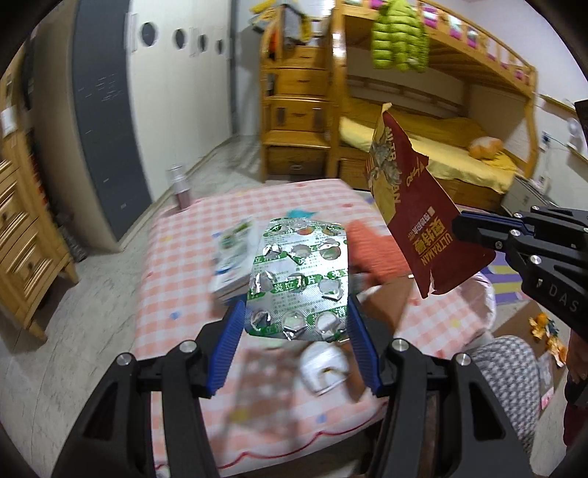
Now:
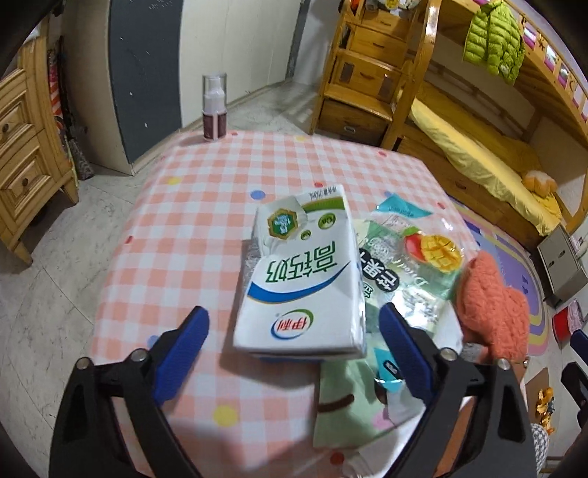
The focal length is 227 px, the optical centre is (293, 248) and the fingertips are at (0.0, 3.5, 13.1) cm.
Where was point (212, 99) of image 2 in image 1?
[176, 183]
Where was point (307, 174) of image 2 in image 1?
[245, 216]
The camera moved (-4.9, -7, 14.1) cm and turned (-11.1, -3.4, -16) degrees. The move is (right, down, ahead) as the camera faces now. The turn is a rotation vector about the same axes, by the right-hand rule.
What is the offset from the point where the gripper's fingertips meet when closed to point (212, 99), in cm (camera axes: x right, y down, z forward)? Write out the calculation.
In image 1: (176, 183)
Lens distortion: too large to triangulate
Depth by eye ≈ 22.8 cm
Right of the camera ≈ -10.2 cm
Down from the camera ≈ -18.9 cm
From the fingertips = (right, down, depth) − fingertips = (-10.2, -18.9, 22.8) − (0.0, 3.5, 13.1) = (-10.2, -22.4, 9.7) cm
Between the fingers? no
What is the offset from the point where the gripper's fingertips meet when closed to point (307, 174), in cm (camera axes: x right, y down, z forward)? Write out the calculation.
In image 1: (245, 216)
Lens distortion: small
With the camera's turn undone = (245, 216) rotated by (11.1, 3.4, 16) degrees = (274, 159)
Disparity in x = 274 − 307 = -33 px
Pixels from centre = 274 − 293 = -19 px
Depth = (focal length × move right − pixels from centre × move ahead) / disparity = (227 × (-4.9) − (-19) × 14.1) / (-33) = (-1112.3 − (-267.9)) / (-33) = -844.4 / (-33) = 25.6 cm
Right of the camera ≈ 1.6 cm
Down from the camera ≈ -8.6 cm
From the fingertips = (right, down, depth) − fingertips = (1.6, -8.6, 25.6) − (0.0, 3.5, 13.1) = (1.6, -12.1, 12.5) cm
Between the fingers? no
